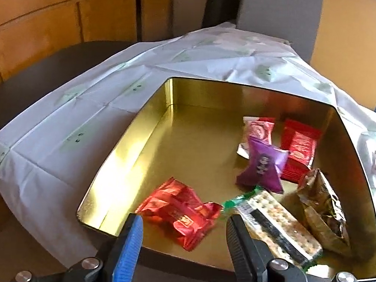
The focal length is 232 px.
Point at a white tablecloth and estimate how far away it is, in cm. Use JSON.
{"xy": [65, 130], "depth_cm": 33.2}
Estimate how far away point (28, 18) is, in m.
0.519
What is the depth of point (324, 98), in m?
0.412
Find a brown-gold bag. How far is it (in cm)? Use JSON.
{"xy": [323, 208], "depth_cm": 19.6}
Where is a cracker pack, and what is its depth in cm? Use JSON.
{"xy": [280, 227], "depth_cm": 19.0}
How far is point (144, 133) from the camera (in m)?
0.298
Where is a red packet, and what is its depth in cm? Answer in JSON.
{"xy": [182, 212], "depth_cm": 20.3}
